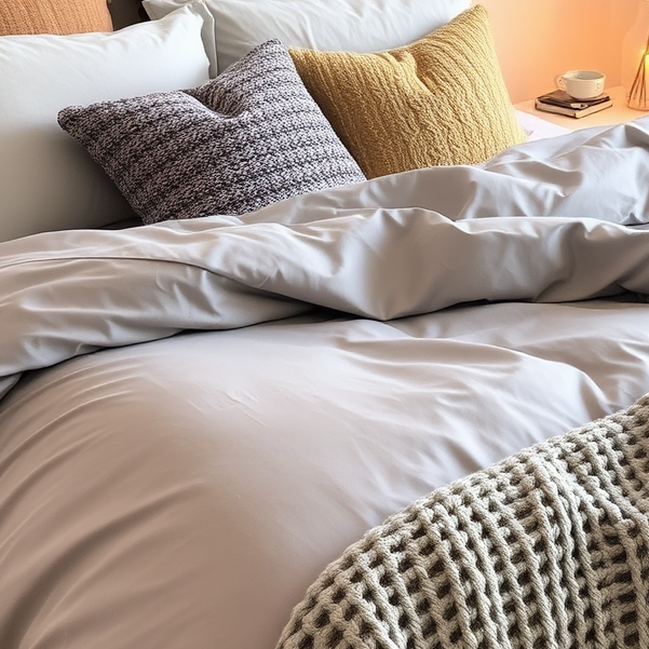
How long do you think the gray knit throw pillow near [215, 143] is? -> approximately 1.4 ft
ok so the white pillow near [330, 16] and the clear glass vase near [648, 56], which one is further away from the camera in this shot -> the clear glass vase
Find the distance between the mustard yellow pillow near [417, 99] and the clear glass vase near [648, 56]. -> approximately 4.1 ft
